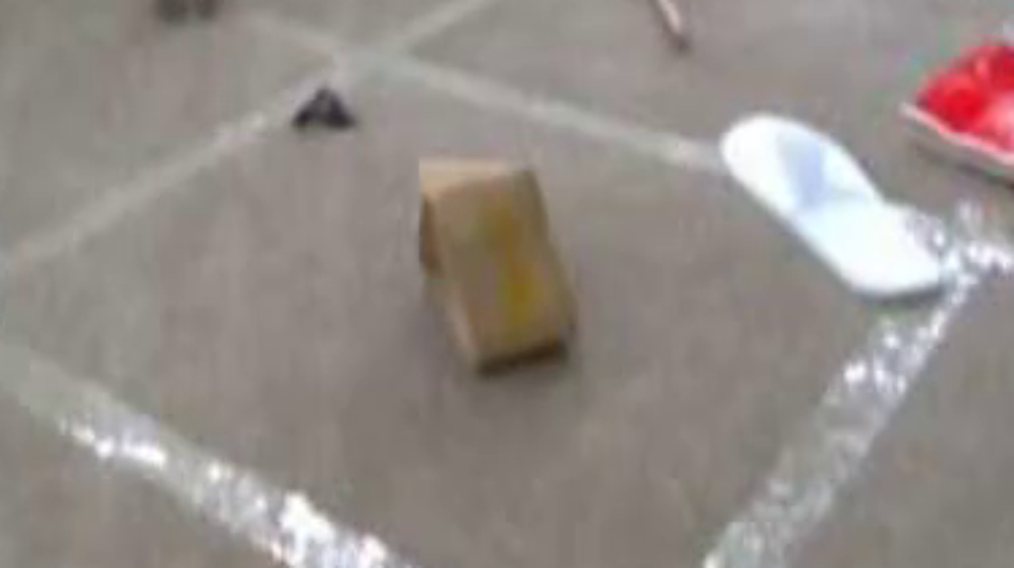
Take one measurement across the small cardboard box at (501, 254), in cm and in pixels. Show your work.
Physical size ≈ 8.9 cm
Opposite edges: (429, 277), (553, 239)
Apparent size = sqrt((553 - 429)^2 + (277 - 239)^2) = 130 px
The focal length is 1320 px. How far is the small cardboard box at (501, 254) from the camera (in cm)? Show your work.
Distance from the camera = focal length * physical size / apparent size = 1320 * 8.9 / 130 = 90.4 cm
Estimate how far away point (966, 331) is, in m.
0.934
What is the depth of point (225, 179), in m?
1.171
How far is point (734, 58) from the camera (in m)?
1.346
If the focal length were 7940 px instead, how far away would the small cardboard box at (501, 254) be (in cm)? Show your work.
Distance from the camera = focal length * physical size / apparent size = 7940 * 8.9 / 130 = 543.6 cm
